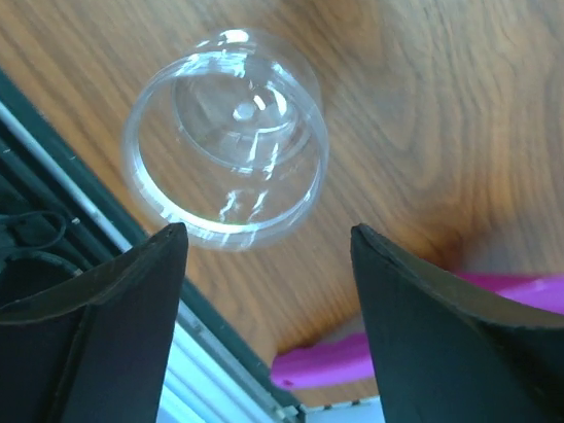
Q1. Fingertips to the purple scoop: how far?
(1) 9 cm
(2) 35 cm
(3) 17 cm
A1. 3

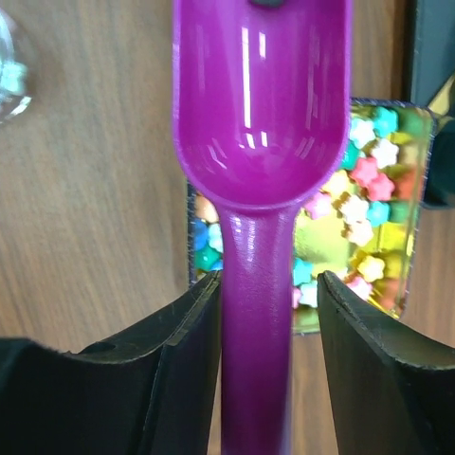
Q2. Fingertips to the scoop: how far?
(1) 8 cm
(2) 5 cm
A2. 1

